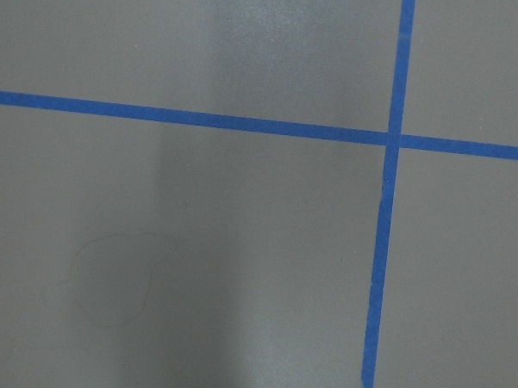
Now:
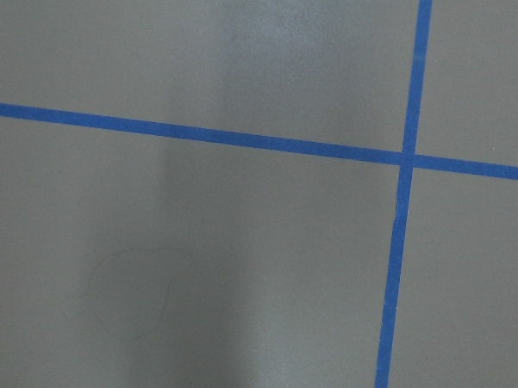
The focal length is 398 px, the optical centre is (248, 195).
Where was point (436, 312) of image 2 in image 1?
[424, 294]
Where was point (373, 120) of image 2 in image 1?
[358, 100]
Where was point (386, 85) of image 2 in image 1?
[371, 65]
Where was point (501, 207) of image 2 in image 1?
[488, 187]
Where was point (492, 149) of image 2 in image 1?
[479, 128]
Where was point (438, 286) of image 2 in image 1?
[425, 268]
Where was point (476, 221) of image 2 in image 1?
[463, 201]
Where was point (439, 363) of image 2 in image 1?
[427, 345]
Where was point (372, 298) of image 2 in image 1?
[359, 281]
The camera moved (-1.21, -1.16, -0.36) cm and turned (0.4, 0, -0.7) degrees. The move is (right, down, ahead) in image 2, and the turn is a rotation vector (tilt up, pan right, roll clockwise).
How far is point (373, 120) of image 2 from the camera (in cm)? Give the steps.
In image 1: (358, 100)
Lens distortion: small
With the camera's turn undone = (358, 100) rotated by (-0.4, 0, 0.7) degrees = (359, 104)
Disparity in y = 104 - 120 = -16 px
Pixels from centre = 104 - 195 = -91 px
Depth = (focal length · move down - pixels from centre · move ahead) / disparity = (398 · (-1.16) - (-91) · (-0.36)) / (-16) = (-461.68 - 32.76) / (-16) = -494.44 / (-16) = 30.9 cm
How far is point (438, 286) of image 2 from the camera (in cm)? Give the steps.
In image 1: (425, 268)
Lens distortion: small
With the camera's turn undone = (425, 268) rotated by (-0.4, 0, 0.7) degrees = (424, 273)
Disparity in x = 424 - 438 = -14 px
Pixels from centre = 424 - 248 = 176 px
Depth = (focal length · move right - pixels from centre · move ahead) / disparity = (398 · (-1.21) - 176 · (-0.36)) / (-14) = (-481.58 - (-63.36)) / (-14) = -418.22 / (-14) = 29.9 cm
